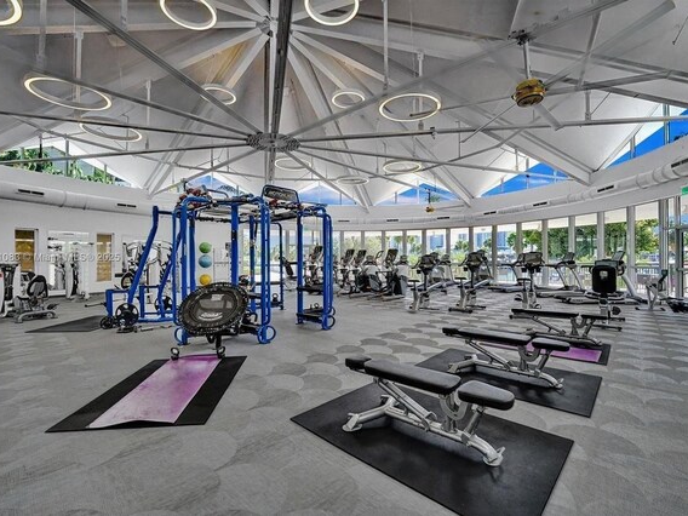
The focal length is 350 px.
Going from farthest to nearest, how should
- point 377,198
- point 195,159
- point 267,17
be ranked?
point 377,198
point 195,159
point 267,17

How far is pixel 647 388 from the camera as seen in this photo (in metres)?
3.31

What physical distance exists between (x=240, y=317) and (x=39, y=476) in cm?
255

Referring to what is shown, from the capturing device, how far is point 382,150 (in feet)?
46.3

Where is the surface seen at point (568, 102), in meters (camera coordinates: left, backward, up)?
(-5.63, -8.49, 3.89)

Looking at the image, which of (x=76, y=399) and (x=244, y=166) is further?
(x=244, y=166)

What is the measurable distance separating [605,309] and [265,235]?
20.8 ft

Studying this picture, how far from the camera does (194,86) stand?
5.99m

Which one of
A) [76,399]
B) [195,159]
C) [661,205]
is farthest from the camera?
[195,159]

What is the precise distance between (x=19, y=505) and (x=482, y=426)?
2897 millimetres

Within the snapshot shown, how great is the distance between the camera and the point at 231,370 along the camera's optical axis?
4.10m

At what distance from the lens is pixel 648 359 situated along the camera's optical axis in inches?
166

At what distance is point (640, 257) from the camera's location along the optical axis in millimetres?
10278

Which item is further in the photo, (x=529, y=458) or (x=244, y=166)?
(x=244, y=166)

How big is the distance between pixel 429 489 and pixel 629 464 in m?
1.32

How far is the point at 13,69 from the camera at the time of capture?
7142 mm

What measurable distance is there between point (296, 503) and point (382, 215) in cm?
1639

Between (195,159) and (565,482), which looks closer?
(565,482)

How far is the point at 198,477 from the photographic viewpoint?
6.82 feet

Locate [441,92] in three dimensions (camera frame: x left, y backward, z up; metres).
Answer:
(-2.54, -8.90, 4.29)

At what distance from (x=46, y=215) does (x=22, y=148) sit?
2.20 m

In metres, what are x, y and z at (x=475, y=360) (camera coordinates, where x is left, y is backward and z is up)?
(-1.56, -4.04, -1.21)

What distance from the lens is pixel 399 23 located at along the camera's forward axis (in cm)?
702
